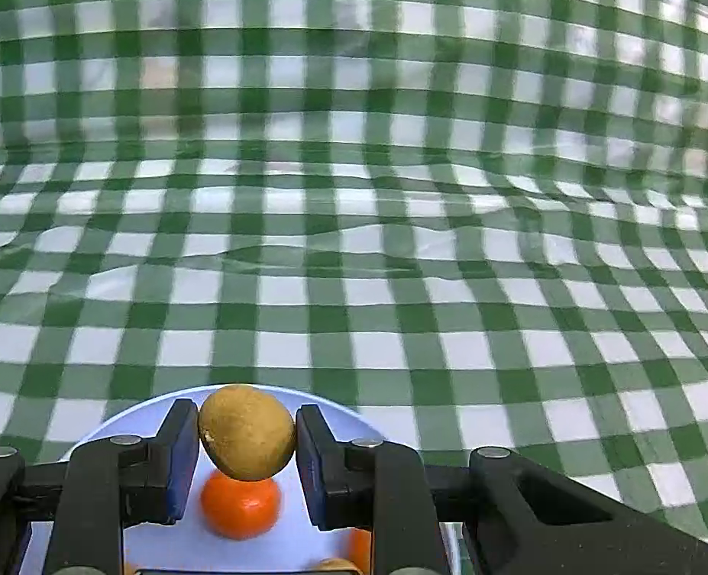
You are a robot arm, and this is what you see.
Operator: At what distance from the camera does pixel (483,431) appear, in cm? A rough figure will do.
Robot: about 34 centimetres
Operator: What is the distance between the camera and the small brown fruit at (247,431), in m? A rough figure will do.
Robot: about 0.13 metres
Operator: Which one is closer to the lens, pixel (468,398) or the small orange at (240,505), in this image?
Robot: the small orange at (240,505)
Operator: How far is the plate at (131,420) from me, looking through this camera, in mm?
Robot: about 277 millimetres
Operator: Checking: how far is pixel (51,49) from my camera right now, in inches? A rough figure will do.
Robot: about 18 inches
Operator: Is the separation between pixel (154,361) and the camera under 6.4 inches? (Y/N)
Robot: N
